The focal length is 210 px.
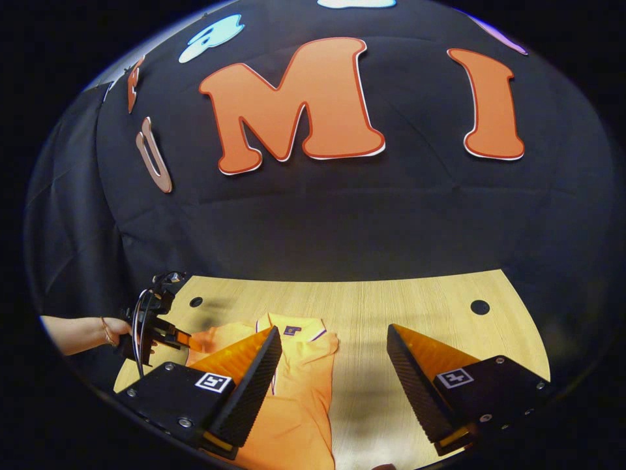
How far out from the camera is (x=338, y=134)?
33.2cm

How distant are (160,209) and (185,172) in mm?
238

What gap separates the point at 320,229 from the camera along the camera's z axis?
0.48 metres

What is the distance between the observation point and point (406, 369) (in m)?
0.09

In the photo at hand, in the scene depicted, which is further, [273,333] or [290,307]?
[290,307]

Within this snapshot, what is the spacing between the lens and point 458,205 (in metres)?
0.35

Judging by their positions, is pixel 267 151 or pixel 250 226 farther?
pixel 250 226

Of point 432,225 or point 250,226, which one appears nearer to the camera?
point 432,225

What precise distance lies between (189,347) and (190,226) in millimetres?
416

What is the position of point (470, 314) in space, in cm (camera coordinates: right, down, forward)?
(36.8, 21.3, 35.5)

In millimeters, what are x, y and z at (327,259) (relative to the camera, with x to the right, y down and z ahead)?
(36, 72, 539)

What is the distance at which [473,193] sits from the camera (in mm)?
325

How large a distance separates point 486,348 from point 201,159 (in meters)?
0.82

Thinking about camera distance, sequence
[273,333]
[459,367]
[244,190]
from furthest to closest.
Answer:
1. [244,190]
2. [273,333]
3. [459,367]

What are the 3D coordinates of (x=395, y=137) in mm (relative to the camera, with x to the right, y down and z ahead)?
(140, -195, 309)

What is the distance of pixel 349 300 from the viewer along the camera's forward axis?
51.1 cm

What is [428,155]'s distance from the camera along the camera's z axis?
31.1cm

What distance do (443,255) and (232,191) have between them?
55.0 centimetres

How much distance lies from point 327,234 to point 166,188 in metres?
0.53

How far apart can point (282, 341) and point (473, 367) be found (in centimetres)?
43.4

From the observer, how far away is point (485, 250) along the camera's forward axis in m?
0.40

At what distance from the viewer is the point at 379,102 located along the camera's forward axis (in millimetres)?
273

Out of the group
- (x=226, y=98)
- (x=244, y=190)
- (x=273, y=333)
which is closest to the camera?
(x=273, y=333)
